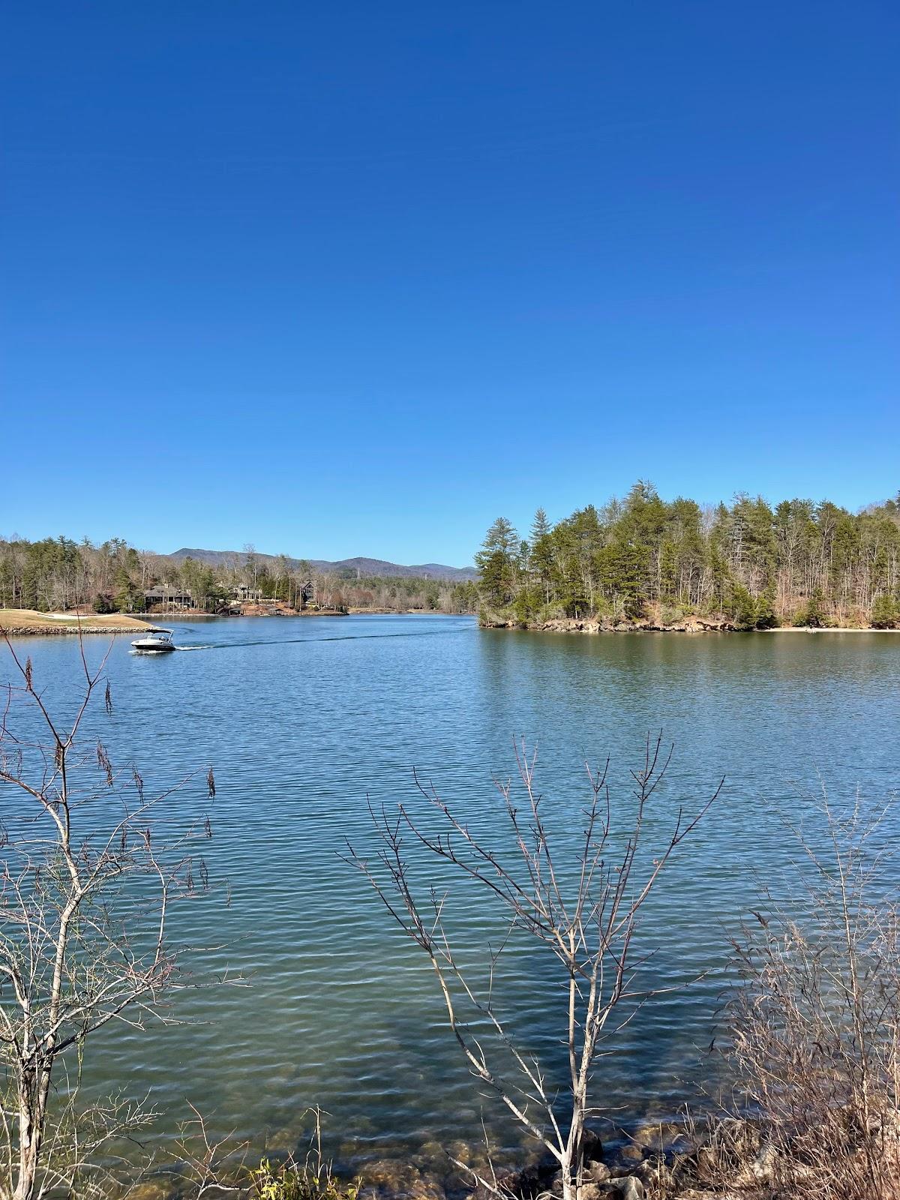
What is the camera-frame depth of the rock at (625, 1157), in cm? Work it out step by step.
Edge pixels: (609, 1167), (644, 1148)
Actual size across the view ≈ 33.3 cm
Size in pixels = sqrt((644 - 609)^2 + (1167 - 1148)^2) = 40 px
Focal length ≈ 780 px
Distance from the camera = focal length * actual size / size in pixels = 780 * 33.3 / 40 = 649.3 cm
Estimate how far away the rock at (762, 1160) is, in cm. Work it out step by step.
Edge pixels: (767, 1142), (760, 1182)
Actual size across the view ≈ 27.6 cm
Size in pixels = sqrt((767 - 760)^2 + (1182 - 1142)^2) = 41 px
Distance from the camera = focal length * actual size / size in pixels = 780 * 27.6 / 41 = 525.1 cm
